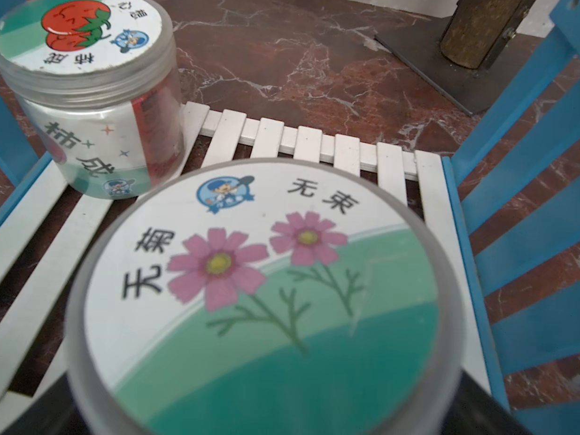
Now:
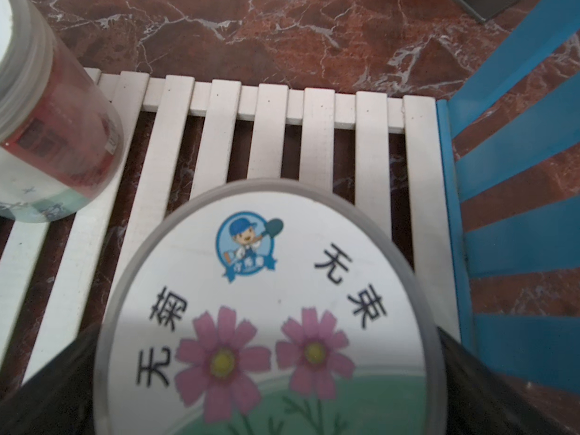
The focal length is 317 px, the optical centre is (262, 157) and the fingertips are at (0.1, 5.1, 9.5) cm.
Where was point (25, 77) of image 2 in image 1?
[164, 58]
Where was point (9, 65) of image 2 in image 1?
[157, 46]
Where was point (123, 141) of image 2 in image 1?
[184, 151]
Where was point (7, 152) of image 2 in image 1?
[132, 109]
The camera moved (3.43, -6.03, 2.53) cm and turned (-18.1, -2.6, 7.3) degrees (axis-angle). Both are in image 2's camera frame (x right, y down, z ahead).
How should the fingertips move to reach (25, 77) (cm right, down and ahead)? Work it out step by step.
Match in image 1: (164, 58)
Lens distortion: small
Corrected for the turn = (164, 58) rotated by (18.1, 2.6, -7.3) degrees = (145, -50)
Parallax in y = -50 - 77 = -127 px
Pixels from centre = -50 - 157 = -207 px
Depth = (focal length * move down - pixels from centre * move ahead) / parallax = (317 * (-6.03) - (-207) * 2.53) / (-127) = (-1911.51 - (-523.71)) / (-127) = -1387.8 / (-127) = 10.9 cm
Right of the camera ≈ -8.2 cm
Down from the camera ≈ -2.6 cm
From the fingertips = (right, down, depth) - fingertips = (-8.2, -2.6, 10.9) - (0.1, 5.1, 9.5) = (-8.3, -7.7, 1.4) cm
Between the fingers? no
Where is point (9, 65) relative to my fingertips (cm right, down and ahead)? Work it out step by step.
Match in image 1: (157, 46)
Lens distortion: small
Corrected for the turn = (157, 46) rotated by (18.1, 2.6, -7.3) degrees = (134, -65)
Parallax in y = -65 - 65 = -130 px
Pixels from centre = -65 - 157 = -222 px
Depth = (focal length * move down - pixels from centre * move ahead) / parallax = (317 * (-6.03) - (-222) * 2.53) / (-130) = (-1911.51 - (-561.66)) / (-130) = -1349.85 / (-130) = 10.4 cm
Right of the camera ≈ -8.3 cm
Down from the camera ≈ -2.8 cm
From the fingertips = (right, down, depth) - fingertips = (-8.3, -2.8, 10.4) - (0.1, 5.1, 9.5) = (-8.4, -7.9, 0.9) cm
Between the fingers? no
